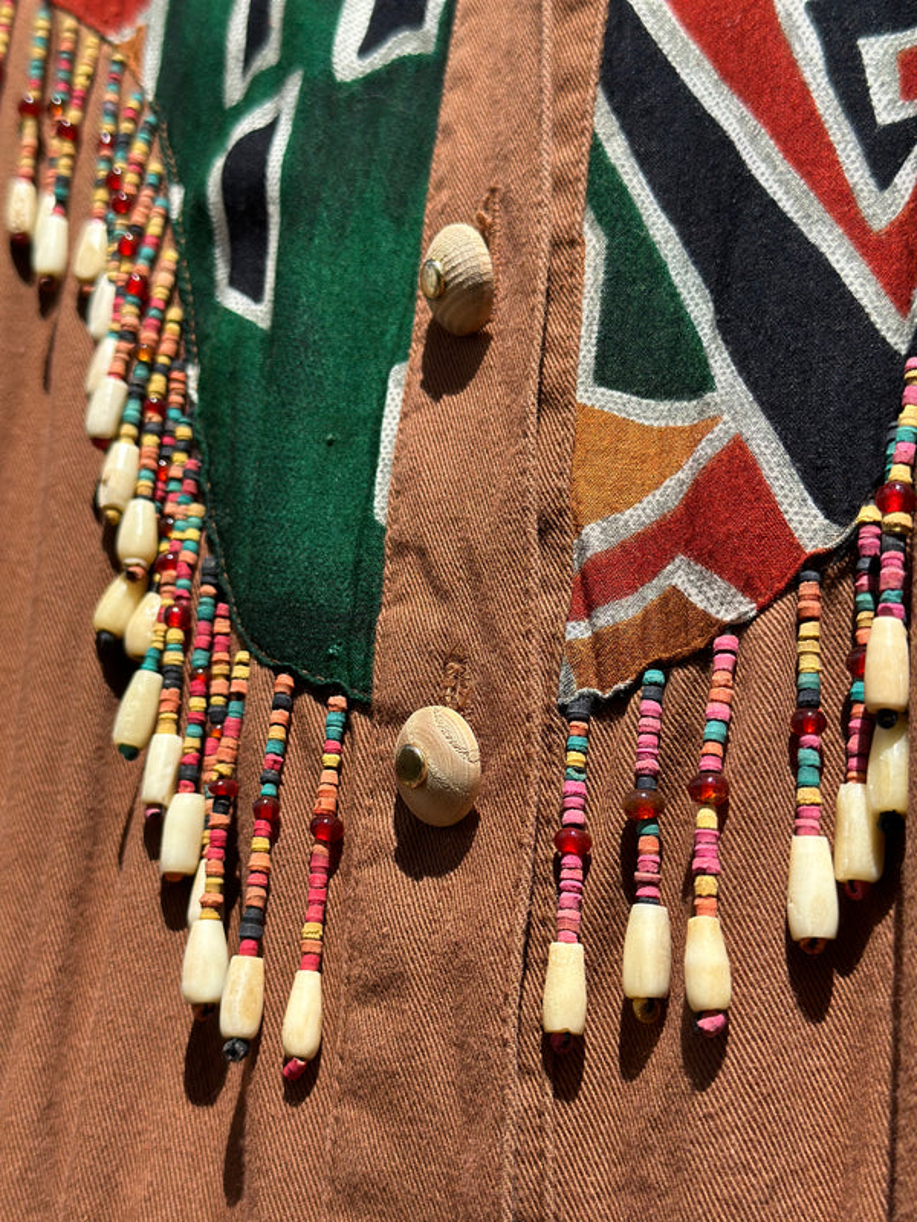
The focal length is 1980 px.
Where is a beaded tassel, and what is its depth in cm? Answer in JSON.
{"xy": [706, 856], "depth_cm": 30.8}
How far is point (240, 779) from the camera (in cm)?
35.3
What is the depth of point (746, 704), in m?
0.31
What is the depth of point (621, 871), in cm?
31.6
